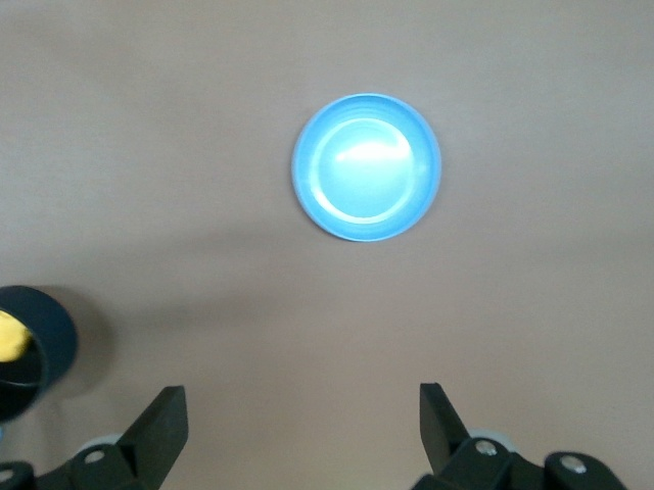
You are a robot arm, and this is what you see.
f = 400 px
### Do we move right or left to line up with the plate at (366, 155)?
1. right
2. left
1

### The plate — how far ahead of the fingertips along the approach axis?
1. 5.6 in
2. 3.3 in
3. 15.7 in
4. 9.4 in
3

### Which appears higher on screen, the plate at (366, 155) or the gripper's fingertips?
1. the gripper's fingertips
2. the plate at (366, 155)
2

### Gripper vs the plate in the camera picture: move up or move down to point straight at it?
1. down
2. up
2

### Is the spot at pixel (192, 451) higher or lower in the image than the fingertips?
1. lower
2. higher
1

